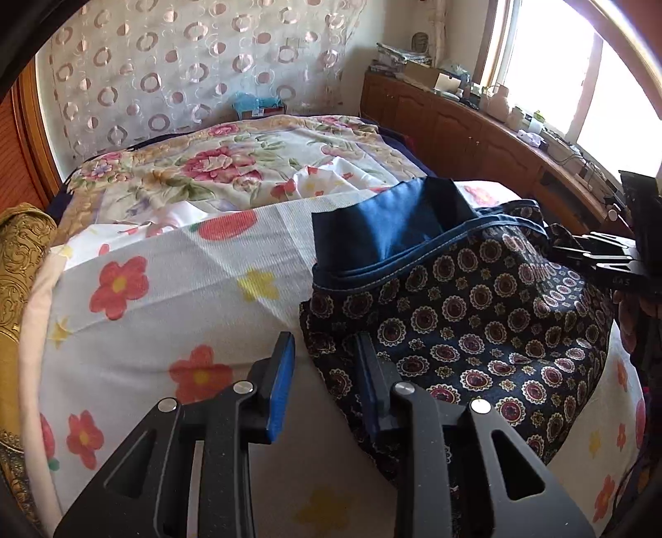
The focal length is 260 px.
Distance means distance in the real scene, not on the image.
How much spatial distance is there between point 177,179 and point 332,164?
1.550ft

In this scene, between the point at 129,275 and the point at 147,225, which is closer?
the point at 129,275

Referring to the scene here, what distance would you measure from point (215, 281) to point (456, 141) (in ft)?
4.719

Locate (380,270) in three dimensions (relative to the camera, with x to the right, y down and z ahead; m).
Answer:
(0.025, -0.003, 0.113)

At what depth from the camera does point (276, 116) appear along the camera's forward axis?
1015 mm

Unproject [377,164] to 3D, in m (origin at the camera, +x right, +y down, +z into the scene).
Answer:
(0.182, -0.387, 0.803)

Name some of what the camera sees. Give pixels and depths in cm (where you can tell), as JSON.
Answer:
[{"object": "gold cushion", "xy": [21, 257]}, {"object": "flowered sheet", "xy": [166, 298], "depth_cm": 13.1}]

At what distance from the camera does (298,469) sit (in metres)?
0.086

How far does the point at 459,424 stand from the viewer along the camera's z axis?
62 millimetres

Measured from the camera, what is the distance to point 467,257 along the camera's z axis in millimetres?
133

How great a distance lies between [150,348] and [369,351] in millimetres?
114

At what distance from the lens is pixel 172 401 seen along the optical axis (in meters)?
0.066

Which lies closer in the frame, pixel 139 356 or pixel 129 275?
pixel 139 356

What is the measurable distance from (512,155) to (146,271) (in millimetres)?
1353

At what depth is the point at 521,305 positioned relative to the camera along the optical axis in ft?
0.401

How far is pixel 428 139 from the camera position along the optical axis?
126.0 centimetres

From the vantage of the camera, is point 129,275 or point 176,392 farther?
point 129,275

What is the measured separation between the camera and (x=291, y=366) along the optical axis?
0.104 metres
